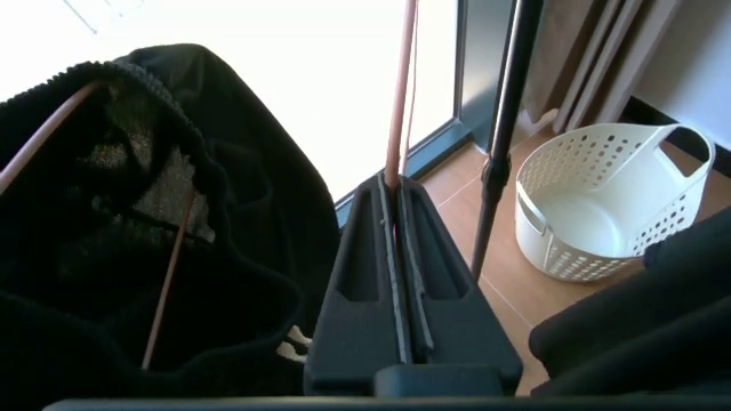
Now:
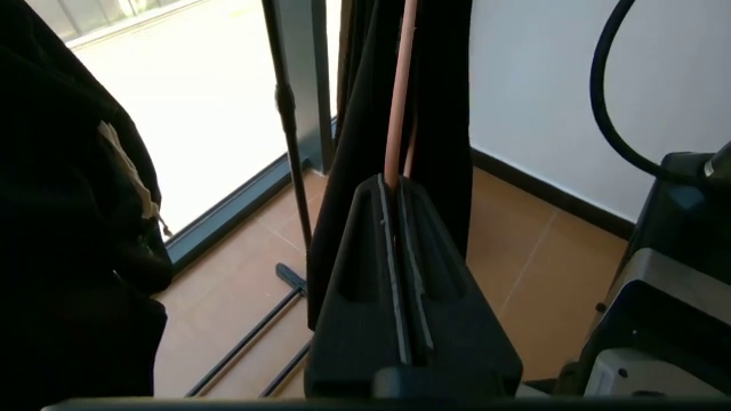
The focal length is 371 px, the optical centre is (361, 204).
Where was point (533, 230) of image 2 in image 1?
out of view
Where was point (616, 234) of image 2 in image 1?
out of view
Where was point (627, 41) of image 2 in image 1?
out of view
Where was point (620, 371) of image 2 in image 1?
out of view
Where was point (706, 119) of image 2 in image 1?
out of view
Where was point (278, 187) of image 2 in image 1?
[433, 165]
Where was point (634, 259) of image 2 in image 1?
out of view
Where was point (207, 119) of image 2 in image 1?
[366, 92]
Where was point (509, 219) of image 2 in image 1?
out of view
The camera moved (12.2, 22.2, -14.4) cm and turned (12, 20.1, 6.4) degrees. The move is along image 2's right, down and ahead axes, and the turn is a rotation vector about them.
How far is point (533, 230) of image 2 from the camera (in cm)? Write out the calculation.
Match in image 1: out of view, so can't triangulate
Depth ≈ 147.4 cm
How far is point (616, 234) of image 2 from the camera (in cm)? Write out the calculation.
Match in image 1: out of view, so can't triangulate
Depth ≈ 144.7 cm
